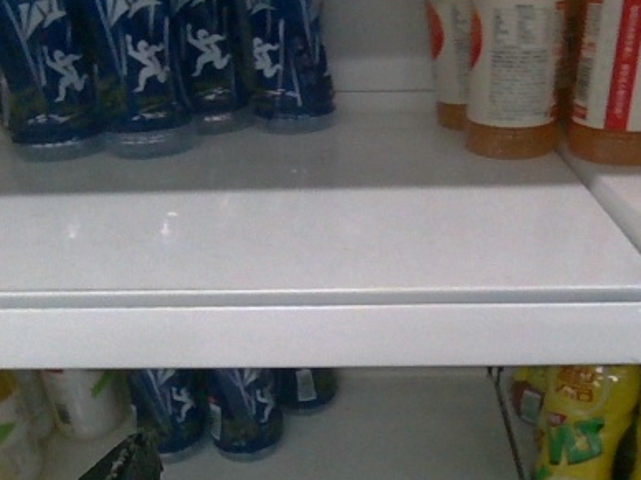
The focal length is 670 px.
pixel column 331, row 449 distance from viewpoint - 63.2 centimeters
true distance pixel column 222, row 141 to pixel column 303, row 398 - 27.6 centimeters
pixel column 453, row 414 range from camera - 66.7 centimeters
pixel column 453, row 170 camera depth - 45.2 centimeters
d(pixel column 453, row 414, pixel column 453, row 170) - 31.7 centimeters
